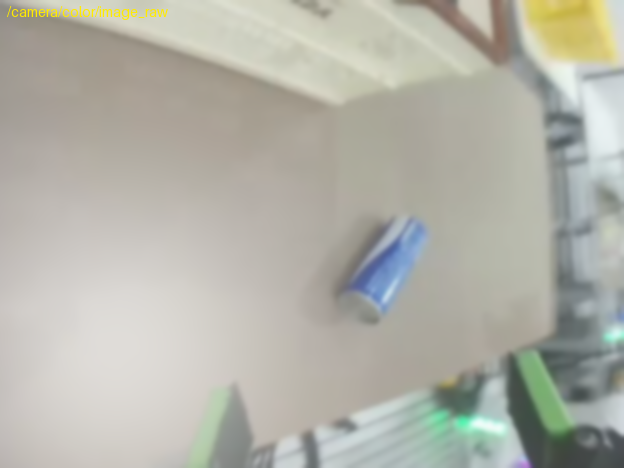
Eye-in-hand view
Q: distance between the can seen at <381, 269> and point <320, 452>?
Roughly 34.4 centimeters.
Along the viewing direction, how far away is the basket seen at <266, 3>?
Roughly 31.9 centimeters.
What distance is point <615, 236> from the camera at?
Roughly 235.7 centimeters.
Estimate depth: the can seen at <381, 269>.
Roughly 51.1 centimeters.
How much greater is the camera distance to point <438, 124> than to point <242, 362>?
Roughly 27.9 centimeters.
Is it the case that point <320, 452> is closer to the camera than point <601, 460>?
No.
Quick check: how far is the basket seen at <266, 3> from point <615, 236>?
Roughly 266.0 centimeters.
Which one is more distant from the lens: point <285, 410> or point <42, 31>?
Point <285, 410>.
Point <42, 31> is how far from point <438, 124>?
Roughly 55.9 centimeters.
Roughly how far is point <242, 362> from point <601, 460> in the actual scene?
Roughly 37.0 centimeters.
